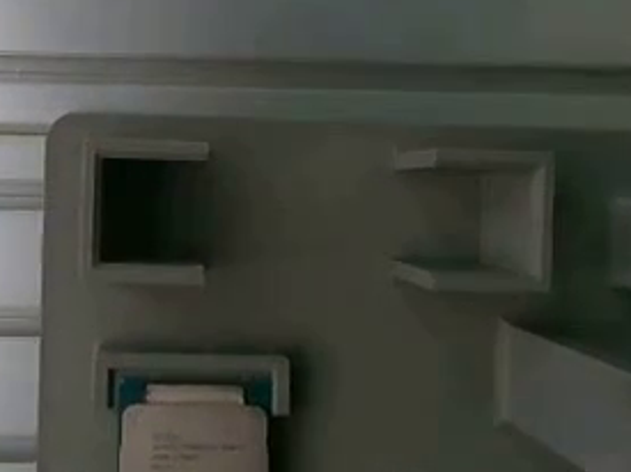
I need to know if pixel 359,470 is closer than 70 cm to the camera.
yes
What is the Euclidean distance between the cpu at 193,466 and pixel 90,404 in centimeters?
3.7
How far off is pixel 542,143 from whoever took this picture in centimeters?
29.4
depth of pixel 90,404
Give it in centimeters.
27.3
